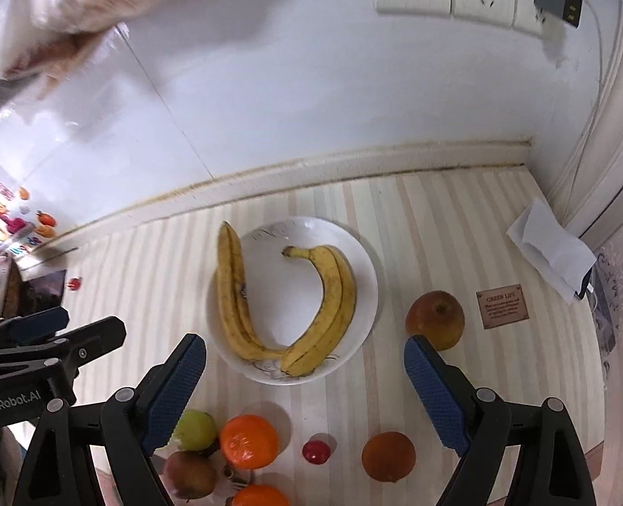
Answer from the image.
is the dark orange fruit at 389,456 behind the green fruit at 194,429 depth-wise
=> No.
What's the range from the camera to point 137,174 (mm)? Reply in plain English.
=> Depth: 385 mm.
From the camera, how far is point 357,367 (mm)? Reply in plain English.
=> 300 mm.
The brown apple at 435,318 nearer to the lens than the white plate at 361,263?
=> Yes.
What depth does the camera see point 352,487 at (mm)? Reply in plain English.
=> Maybe 229 mm.
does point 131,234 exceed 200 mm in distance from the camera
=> Yes.
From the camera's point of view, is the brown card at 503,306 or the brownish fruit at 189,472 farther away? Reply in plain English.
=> The brown card, by depth.
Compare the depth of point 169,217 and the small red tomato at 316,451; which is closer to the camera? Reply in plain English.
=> Pretty sure it's the small red tomato at 316,451.
